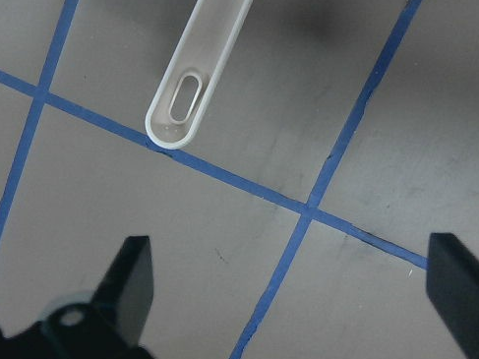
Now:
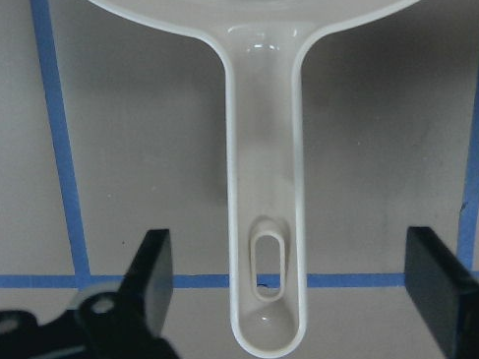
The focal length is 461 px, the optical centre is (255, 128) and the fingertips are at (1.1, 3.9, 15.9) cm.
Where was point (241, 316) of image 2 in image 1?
[153, 120]
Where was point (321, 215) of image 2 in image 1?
[231, 121]
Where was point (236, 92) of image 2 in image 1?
out of view
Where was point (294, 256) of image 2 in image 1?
[202, 98]
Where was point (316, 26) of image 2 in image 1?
out of view
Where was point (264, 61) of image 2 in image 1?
out of view
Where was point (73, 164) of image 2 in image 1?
[77, 3]
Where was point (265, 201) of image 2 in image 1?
[200, 59]
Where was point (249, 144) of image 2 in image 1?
[206, 17]
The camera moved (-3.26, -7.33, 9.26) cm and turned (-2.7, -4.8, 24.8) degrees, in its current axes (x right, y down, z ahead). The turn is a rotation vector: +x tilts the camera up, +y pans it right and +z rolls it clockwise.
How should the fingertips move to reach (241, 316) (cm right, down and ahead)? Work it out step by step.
Same point in image 1: (153, 120)
Lens distortion: small
Without the rotation = (153, 120) rotated by (2.7, 4.8, -24.8) degrees = (193, 134)
Shift in y = 134 - 316 = -182 px
Pixels from centre = 134 - 128 = 6 px
Depth = (focal length · move down - pixels from centre · move ahead) / shift = (461 · (-7.33) - 6 · 9.26) / (-182) = (-3379.13 - 55.56) / (-182) = -3434.69 / (-182) = 18.9 cm
Right of the camera = (x - centre x) · depth / focal length = (241 - 255) · 18.9 / 461 = -0.6 cm
Down from the camera = (y - centre y) · depth / focal length = (316 - 128) · 18.9 / 461 = 7.7 cm
From the fingertips = (right, down, depth) - fingertips = (-0.6, 7.7, 18.9) - (1.1, 3.9, 15.9) = (-1.7, 3.8, 3.0) cm
Between the fingers? no
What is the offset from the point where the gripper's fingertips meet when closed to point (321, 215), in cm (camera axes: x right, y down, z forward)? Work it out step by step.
Same point in image 1: (231, 121)
Lens distortion: small
Without the rotation = (231, 121) rotated by (2.7, 4.8, -24.8) degrees = (263, 102)
Shift in y = 102 - 215 = -113 px
Pixels from centre = 102 - 128 = -26 px
Depth = (focal length · move down - pixels from centre · move ahead) / shift = (461 · (-7.33) - (-26) · 9.26) / (-113) = (-3379.13 - (-240.76)) / (-113) = -3138.37 / (-113) = 27.8 cm
Right of the camera = (x - centre x) · depth / focal length = (321 - 255) · 27.8 / 461 = 4.0 cm
Down from the camera = (y - centre y) · depth / focal length = (215 - 128) · 27.8 / 461 = 5.2 cm
From the fingertips = (right, down, depth) - fingertips = (4.0, 5.2, 27.8) - (1.1, 3.9, 15.9) = (2.9, 1.3, 11.9) cm
Between the fingers? no
